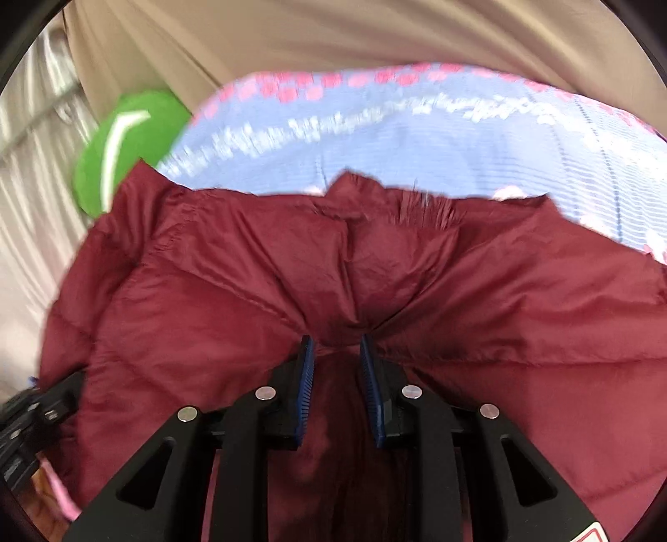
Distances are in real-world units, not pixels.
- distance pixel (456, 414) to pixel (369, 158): 24.9 cm
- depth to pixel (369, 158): 24.8 cm
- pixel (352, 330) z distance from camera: 13.5 cm
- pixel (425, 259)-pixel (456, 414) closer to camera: pixel (456, 414)
